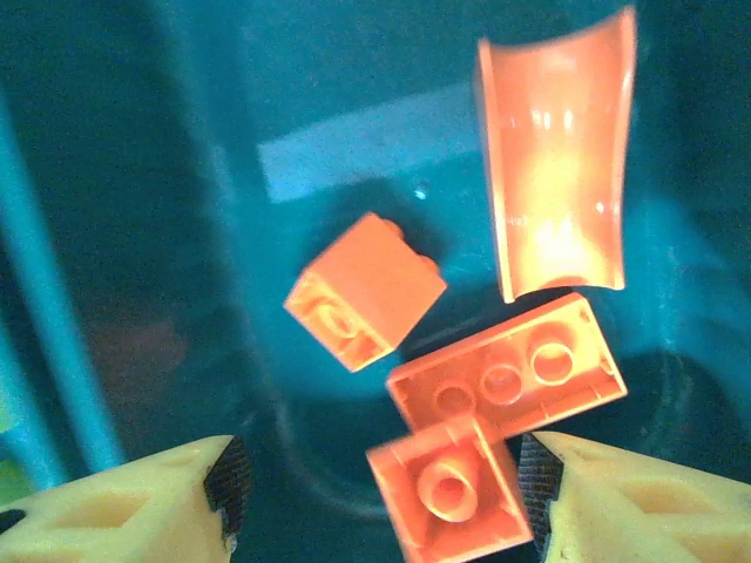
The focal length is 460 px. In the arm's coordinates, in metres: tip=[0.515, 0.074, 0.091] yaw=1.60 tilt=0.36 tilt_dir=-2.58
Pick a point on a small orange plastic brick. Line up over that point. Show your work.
Small orange plastic brick: at (364, 293)
Going straight down, the gripper lands at: (412, 374)
Error right in the image ≈ -0.011 m
Error up in the image ≈ 0.028 m
Image right, in the arm's axes = (cos(yaw), sin(yaw)) = (cos(1.60), sin(1.60)) = (-0.029, 1.000)
Image up, in the arm's axes = (-sin(yaw), cos(yaw)) = (-1.000, -0.029)
Move = error right × image right + error up × image up = -0.011 × (-0.029, 1.000) + 0.028 × (-1.000, -0.029) = (-0.028, -0.012) m
New position = tip + move = (0.515, 0.074) + (-0.028, -0.012) = (0.487, 0.062) m
Distance to move = √((-0.028)² + (-0.012)²) = 0.030 m
Already lined up (within 0.02 m)? 0.030 ≥ 0.02, so no
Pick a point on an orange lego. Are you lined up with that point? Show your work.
Orange lego: at (554, 99)
Going straight down, the gripper lands at: (412, 374)
Error right in the image ≈ 0.035 m
Error up in the image ≈ 0.075 m
Image right, in the arm's axes = (cos(yaw), sin(yaw)) = (cos(1.60), sin(1.60)) = (-0.029, 1.000)
Image up, in the arm's axes = (-sin(yaw), cos(yaw)) = (-1.000, -0.029)
Move = error right × image right + error up × image up = 0.035 × (-0.029, 1.000) + 0.075 × (-1.000, -0.029) = (-0.076, 0.033) m
New position = tip + move = (0.515, 0.074) + (-0.076, 0.033) = (0.439, 0.107) m
Distance to move = √((-0.076)² + 0.033²) = 0.083 m
Lined up (within 0.02 m)? 0.083 ≥ 0.02, so no
